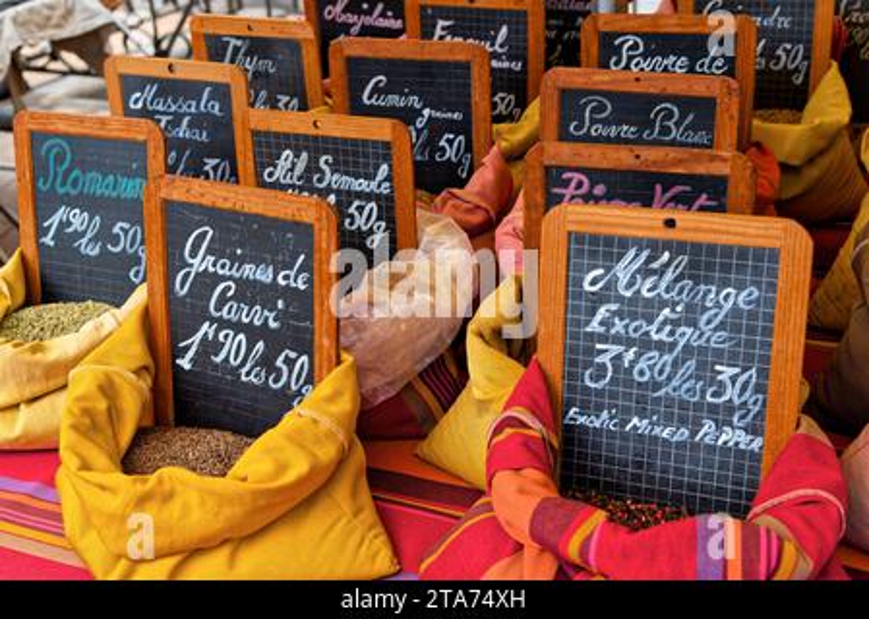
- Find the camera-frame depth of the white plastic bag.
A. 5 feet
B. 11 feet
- A
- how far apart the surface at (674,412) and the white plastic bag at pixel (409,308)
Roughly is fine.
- 1 foot
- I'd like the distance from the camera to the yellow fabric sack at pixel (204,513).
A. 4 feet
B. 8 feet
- A
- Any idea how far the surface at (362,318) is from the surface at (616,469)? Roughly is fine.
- 1 foot
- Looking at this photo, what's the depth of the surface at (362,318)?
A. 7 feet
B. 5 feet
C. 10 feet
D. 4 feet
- B
